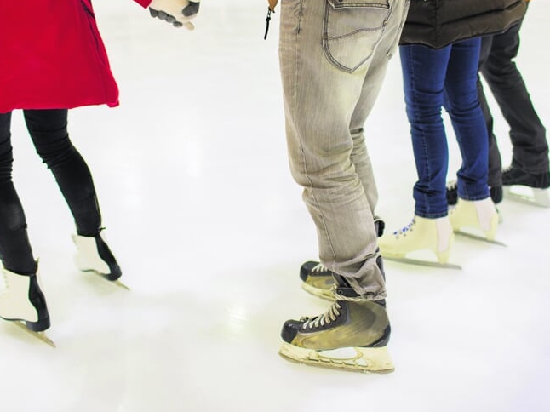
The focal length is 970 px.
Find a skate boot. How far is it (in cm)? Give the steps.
Location: (341, 334)
Edges: (283, 341), (389, 329)
Size in pixels = √((389 − 283)² + (341 − 329)²) = 107 px
Actual size ≈ 28.5 cm
Distance from the camera = focal length × actual size ÷ size in pixels = 970 × 28.5 ÷ 107 = 258.4 cm
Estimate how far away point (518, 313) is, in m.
2.82
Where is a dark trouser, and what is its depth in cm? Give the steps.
Location: (511, 107)
Edges: (495, 36), (524, 170)
Size in pixels = √((524 − 495)² + (170 − 36)²) = 137 px
Actual size ≈ 48.9 cm
Distance from the camera = focal length × actual size ÷ size in pixels = 970 × 48.9 ÷ 137 = 346.2 cm
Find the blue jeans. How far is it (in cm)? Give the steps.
Location: (429, 126)
Edges: (441, 49), (446, 214)
Size in pixels = √((446 − 441)² + (214 − 49)²) = 165 px
Actual size ≈ 51.4 cm
Distance from the camera = focal length × actual size ÷ size in pixels = 970 × 51.4 ÷ 165 = 302.2 cm
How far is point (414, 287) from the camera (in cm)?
298.5
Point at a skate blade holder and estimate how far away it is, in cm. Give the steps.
Location: (341, 358)
Edges: (278, 353), (392, 363)
Size in pixels = √((392 − 278)² + (363 − 353)²) = 114 px
Actual size ≈ 30.8 cm
Distance from the camera = focal length × actual size ÷ size in pixels = 970 × 30.8 ÷ 114 = 262.1 cm
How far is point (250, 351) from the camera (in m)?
2.68
